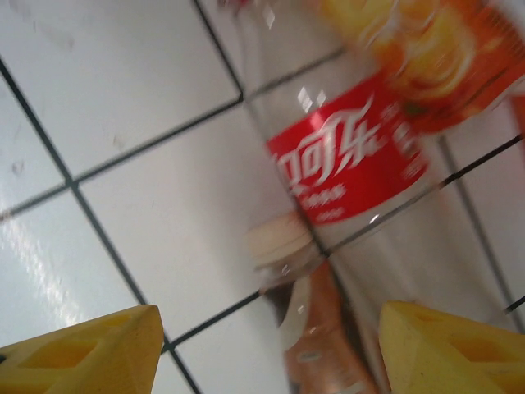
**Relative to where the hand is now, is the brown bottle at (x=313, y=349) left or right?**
right

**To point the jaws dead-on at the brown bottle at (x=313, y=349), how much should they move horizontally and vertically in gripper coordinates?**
right 2.1 cm; down 5.2 cm

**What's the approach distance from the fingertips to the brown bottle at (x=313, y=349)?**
3.2 cm

